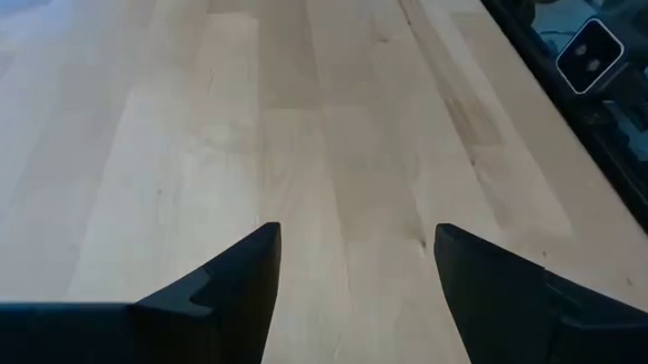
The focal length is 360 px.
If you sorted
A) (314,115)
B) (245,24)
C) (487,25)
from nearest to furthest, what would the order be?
(314,115), (245,24), (487,25)

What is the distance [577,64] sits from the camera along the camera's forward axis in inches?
10.51

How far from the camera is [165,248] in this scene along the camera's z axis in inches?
7.37

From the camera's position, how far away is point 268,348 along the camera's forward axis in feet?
0.535

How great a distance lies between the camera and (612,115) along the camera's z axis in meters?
0.256

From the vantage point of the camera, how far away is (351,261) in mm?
192

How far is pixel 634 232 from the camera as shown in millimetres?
218

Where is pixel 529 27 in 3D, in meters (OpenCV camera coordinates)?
(0.190, -0.144, 0.336)

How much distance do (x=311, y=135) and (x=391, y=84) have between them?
0.085 meters

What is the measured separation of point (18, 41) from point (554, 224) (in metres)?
0.408

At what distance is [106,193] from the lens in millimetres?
203

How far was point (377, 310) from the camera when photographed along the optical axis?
0.178m

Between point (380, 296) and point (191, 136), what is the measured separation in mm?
153

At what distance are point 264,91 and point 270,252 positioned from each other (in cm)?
19.8

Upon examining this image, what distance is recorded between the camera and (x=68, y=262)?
17.8 centimetres

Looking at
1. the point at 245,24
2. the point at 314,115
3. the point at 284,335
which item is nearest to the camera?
the point at 284,335

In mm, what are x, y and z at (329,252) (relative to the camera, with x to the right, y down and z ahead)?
(3, 38, 194)

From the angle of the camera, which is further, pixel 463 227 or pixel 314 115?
pixel 314 115

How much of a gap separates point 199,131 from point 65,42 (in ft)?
0.502

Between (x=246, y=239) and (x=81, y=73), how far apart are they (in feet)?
0.829

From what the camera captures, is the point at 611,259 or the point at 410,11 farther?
the point at 410,11

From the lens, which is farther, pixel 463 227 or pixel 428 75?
pixel 428 75

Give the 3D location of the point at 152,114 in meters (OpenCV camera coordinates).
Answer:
(-0.117, -0.046, 0.243)
